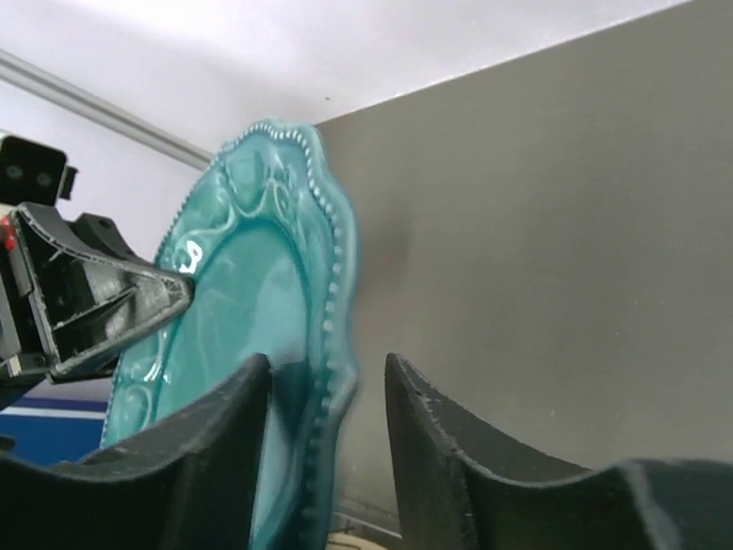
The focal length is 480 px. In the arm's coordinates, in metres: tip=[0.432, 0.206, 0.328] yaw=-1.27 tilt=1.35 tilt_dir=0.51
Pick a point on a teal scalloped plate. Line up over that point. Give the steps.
Teal scalloped plate: pixel (241, 283)
Where the gripper would land: (327, 364)
Gap right in the image ~ -0.056 m
Gap up in the image ~ 0.047 m
Image right, in the arm's axes = (cos(yaw), sin(yaw)) = (cos(-1.27), sin(-1.27)) = (0.296, -0.955)
Image up, in the arm's axes = (-sin(yaw), cos(yaw)) = (0.955, 0.296)
Move = gap right * image right + gap up * image up = -0.056 * (0.296, -0.955) + 0.047 * (0.955, 0.296) = (0.028, 0.067) m
Goal = tip + move = (0.432, 0.206) + (0.028, 0.067) = (0.460, 0.273) m
Length of the move = sqrt(0.028**2 + 0.067**2) = 0.073 m
Already lined up (within 0.02 m)? 0.073 >= 0.02, so no
